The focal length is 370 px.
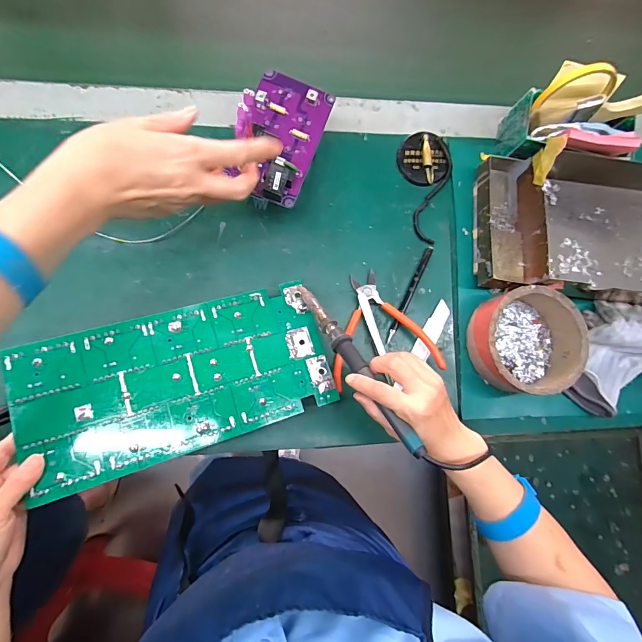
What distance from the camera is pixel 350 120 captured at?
487mm

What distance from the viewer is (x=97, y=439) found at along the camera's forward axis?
0.332m

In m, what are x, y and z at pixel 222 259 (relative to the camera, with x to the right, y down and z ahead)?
(-0.119, -0.075, 0.448)

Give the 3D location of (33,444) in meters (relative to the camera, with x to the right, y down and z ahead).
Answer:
(-0.249, 0.107, 0.319)

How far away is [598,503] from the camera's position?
1.051 meters

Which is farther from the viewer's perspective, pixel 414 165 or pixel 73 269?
pixel 414 165

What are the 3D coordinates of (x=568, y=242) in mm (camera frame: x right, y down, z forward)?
(328, -103, 489)

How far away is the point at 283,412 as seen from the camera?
381 millimetres

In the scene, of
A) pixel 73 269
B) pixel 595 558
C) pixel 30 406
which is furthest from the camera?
pixel 595 558

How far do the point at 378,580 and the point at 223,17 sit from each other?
64.4 cm

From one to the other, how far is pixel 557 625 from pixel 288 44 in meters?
0.660

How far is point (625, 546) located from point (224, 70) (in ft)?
4.874

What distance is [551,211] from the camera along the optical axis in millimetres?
488

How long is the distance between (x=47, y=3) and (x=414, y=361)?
24.41 inches

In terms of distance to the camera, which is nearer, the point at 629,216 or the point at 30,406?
the point at 30,406

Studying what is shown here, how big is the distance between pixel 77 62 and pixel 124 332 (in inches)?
14.22

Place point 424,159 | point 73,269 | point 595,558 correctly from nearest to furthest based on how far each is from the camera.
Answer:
point 73,269
point 424,159
point 595,558

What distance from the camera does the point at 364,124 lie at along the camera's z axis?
1.598 ft

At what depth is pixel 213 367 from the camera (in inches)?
14.71

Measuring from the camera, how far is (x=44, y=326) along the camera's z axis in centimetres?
41.6

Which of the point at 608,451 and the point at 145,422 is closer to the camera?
the point at 145,422

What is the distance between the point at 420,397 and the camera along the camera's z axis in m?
0.316

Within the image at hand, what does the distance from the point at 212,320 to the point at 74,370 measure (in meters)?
0.132
